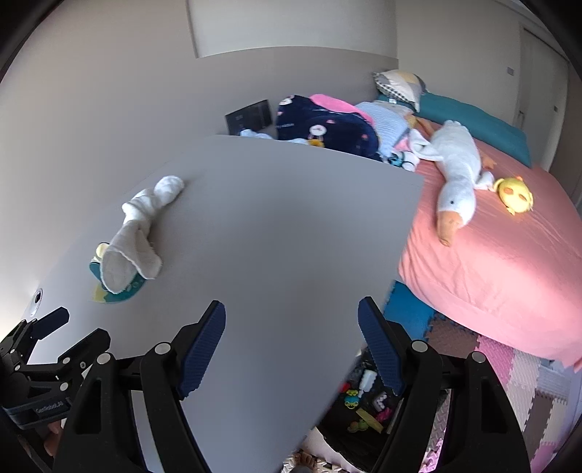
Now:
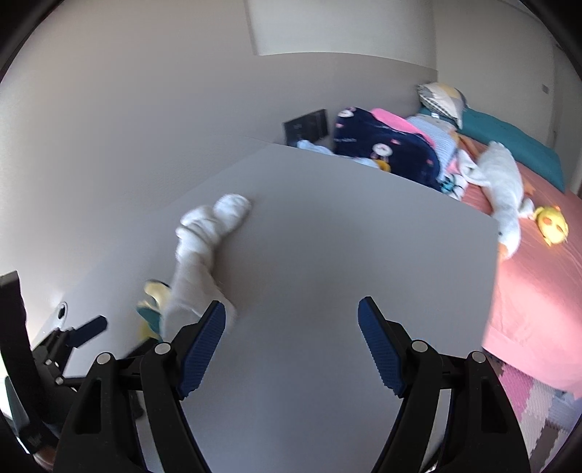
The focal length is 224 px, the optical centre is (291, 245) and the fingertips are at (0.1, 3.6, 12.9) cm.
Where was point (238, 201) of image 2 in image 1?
[173, 181]
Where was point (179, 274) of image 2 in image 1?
[118, 233]
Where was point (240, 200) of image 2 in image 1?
[175, 180]
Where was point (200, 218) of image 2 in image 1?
[141, 195]
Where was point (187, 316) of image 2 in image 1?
[124, 264]
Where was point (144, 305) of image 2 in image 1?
[92, 260]
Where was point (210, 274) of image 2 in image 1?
[145, 238]
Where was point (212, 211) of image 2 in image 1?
[152, 191]
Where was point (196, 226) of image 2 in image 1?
[137, 201]
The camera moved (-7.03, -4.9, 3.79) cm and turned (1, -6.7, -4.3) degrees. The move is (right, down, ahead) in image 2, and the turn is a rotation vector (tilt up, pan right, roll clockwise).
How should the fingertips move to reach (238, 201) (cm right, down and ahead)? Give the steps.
Same point in image 1: (173, 181)
Lens distortion: too large to triangulate
Depth ≈ 28.9 cm
Right of the camera ≈ -7.1 cm
Down from the camera ≈ -5.9 cm
From the fingertips = (right, down, depth) - fingertips = (-7.1, -5.9, 28.9) - (0.1, 3.6, 12.9) = (-7.2, -9.5, 16.0) cm
Would closing now pinch that exact spot? no
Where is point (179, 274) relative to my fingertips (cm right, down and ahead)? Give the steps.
Same point in image 1: (118, 233)
Lens distortion: too large to triangulate
Depth ≈ 17.9 cm
Right of the camera ≈ -9.9 cm
Down from the camera ≈ 2.5 cm
From the fingertips = (right, down, depth) - fingertips = (-9.9, 2.5, 17.9) - (0.1, 3.6, 12.9) = (-10.0, -1.1, 5.0) cm
Would closing now pinch that exact spot? no
